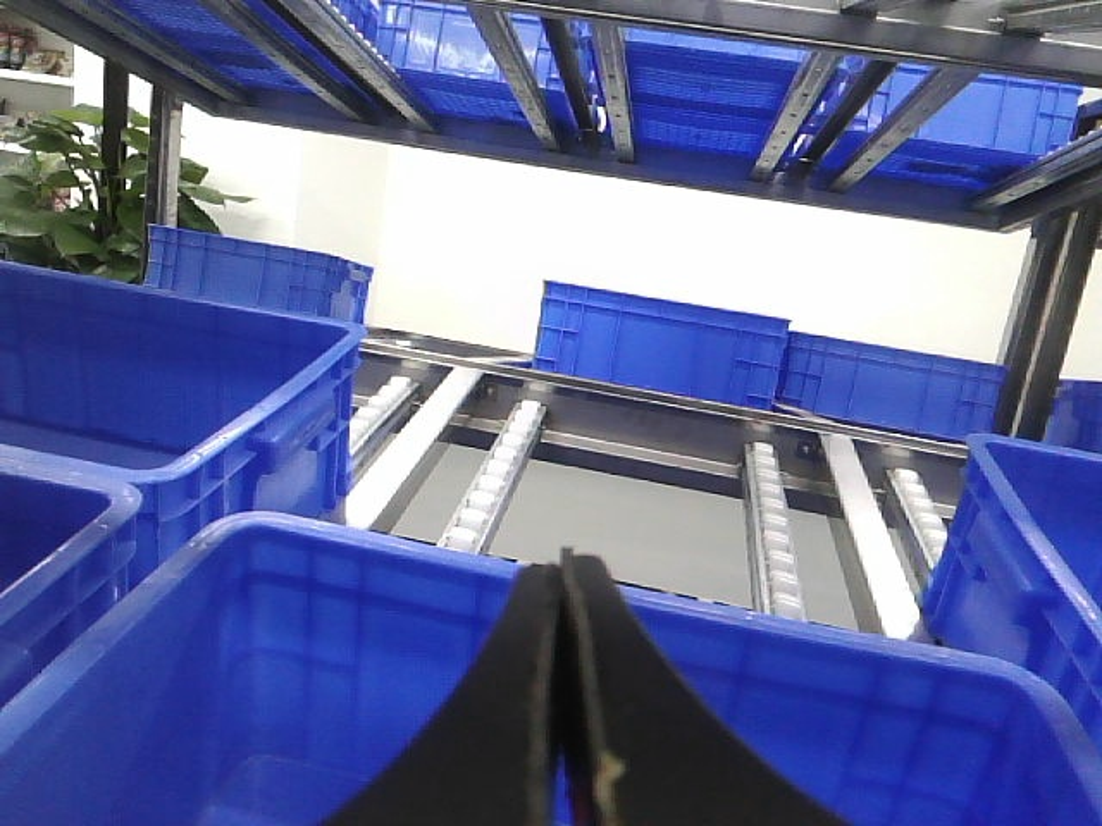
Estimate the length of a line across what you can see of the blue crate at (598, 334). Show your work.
Real size: about 42.4 cm
Opposite edges: (539, 324), (780, 365)
Apparent size = sqrt((780 - 539)^2 + (365 - 324)^2) = 244 px
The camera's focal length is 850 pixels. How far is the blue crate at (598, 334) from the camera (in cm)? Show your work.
Depth = focal length * real size / apparent size = 850 * 42.4 / 244 = 147.7 cm
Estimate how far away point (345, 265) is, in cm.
201.7
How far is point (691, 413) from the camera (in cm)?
110.8
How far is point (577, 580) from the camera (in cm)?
10.4
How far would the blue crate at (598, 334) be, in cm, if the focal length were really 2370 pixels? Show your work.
Depth = focal length * real size / apparent size = 2370 * 42.4 / 244 = 411.8 cm
